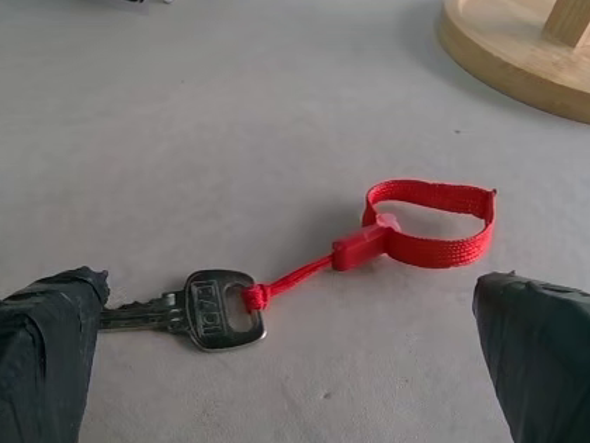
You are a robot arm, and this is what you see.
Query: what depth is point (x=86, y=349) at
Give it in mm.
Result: Somewhere near 88mm.
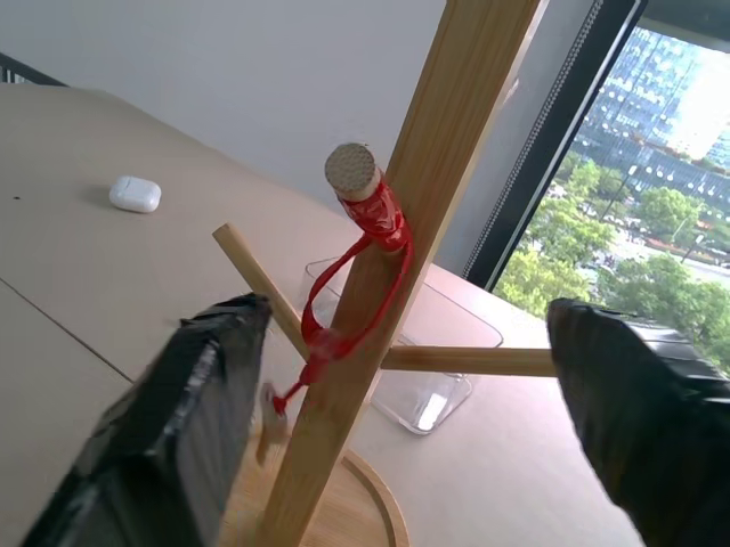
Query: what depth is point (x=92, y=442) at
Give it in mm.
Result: Somewhere near 61mm.
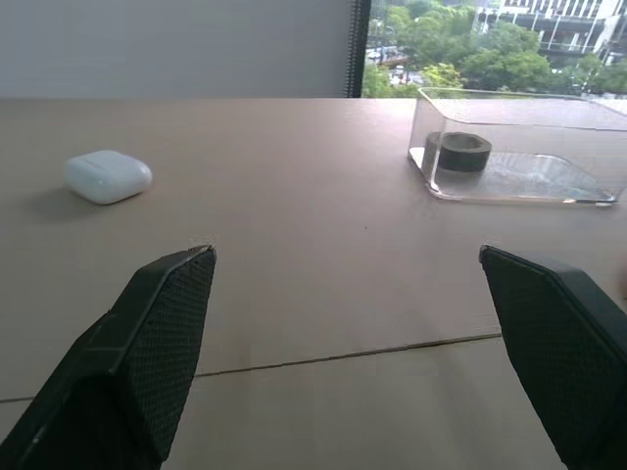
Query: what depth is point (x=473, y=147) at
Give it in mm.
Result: Somewhere near 289mm.
